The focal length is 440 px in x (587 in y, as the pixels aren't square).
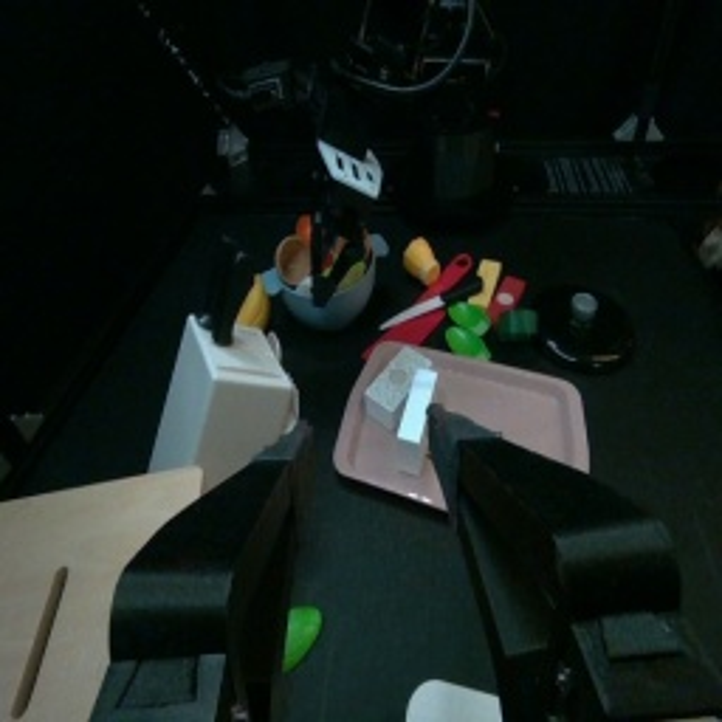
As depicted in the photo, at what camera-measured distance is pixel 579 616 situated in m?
0.072

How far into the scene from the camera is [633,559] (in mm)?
72

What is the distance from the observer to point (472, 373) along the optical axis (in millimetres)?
473

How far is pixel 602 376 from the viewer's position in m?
0.465

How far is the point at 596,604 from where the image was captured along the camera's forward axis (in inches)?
2.83

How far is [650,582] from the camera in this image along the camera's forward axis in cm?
7.2

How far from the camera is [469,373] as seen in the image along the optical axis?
0.474m

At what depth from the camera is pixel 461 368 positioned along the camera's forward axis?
476 mm

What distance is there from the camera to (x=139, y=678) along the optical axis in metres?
0.069
